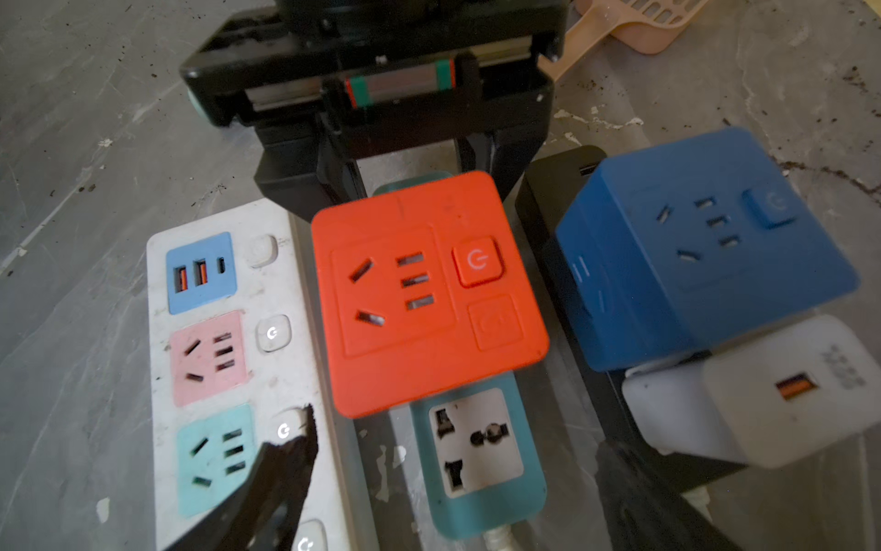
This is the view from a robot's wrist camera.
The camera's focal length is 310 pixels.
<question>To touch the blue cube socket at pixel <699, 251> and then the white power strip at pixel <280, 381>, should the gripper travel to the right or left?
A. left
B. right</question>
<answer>A</answer>
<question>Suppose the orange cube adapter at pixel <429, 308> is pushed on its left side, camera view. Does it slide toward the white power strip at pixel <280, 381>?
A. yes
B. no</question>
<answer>B</answer>
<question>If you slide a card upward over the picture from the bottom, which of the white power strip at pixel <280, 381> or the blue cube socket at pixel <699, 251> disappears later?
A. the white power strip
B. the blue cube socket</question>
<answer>B</answer>
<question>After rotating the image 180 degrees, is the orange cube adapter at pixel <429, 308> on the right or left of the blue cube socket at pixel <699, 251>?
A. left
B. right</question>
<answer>B</answer>
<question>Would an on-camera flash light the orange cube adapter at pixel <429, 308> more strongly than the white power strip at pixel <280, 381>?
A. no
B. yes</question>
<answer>B</answer>
